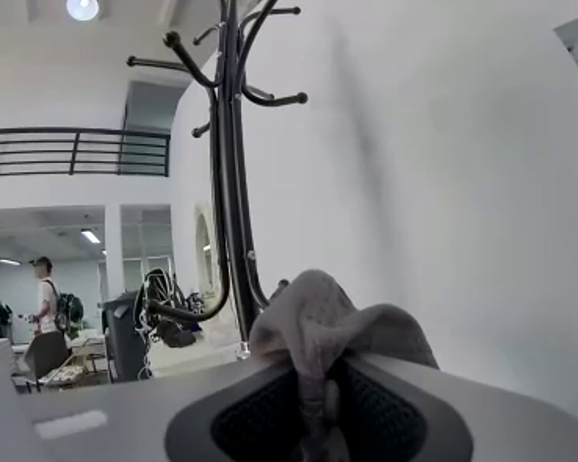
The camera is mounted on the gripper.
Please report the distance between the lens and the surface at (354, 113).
Roughly 50.6 cm.
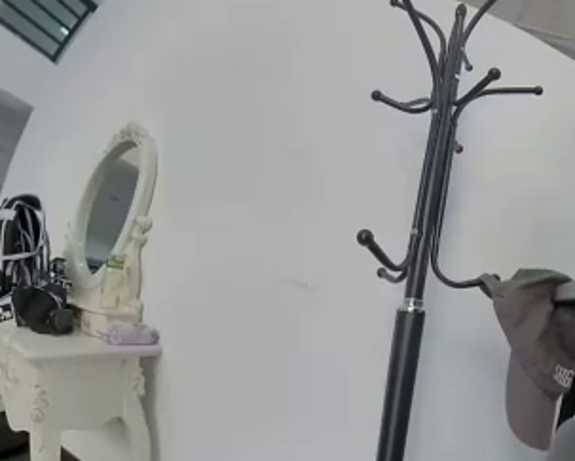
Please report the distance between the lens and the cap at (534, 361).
Roughly 24.5 cm.
